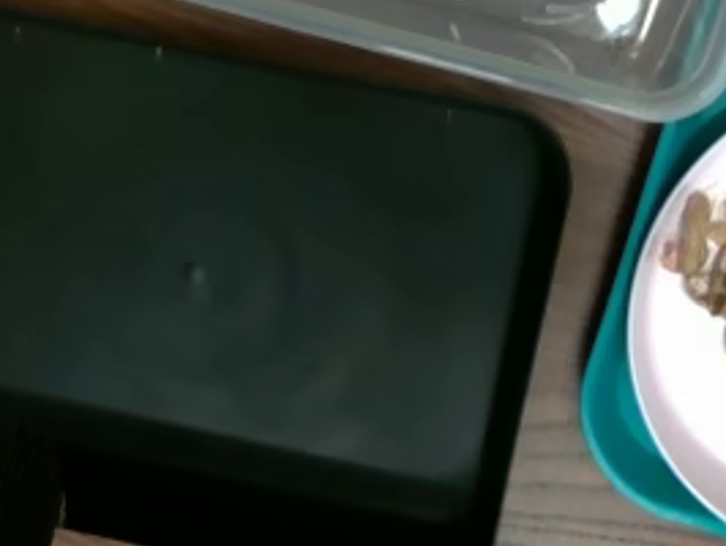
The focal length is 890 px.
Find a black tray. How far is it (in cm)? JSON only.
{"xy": [47, 279], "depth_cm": 35.1}
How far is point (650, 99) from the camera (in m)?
0.223
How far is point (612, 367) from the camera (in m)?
0.337
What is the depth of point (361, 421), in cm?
35.2
